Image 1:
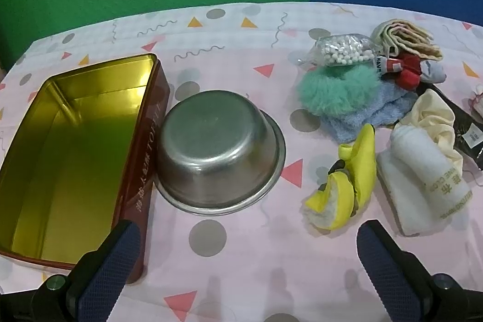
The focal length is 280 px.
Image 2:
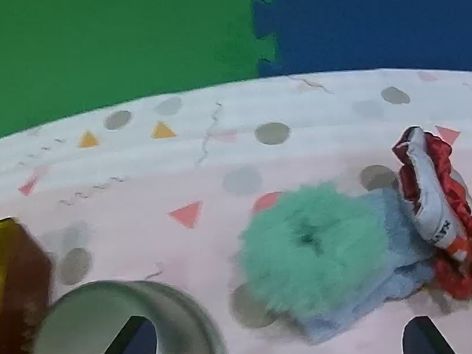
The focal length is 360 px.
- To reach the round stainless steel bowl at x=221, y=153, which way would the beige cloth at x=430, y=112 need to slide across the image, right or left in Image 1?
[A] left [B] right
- A
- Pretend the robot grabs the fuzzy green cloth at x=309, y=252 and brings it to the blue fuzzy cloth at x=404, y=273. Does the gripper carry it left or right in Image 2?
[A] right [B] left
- A
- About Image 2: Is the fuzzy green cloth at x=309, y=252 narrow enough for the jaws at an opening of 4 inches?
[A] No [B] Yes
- B
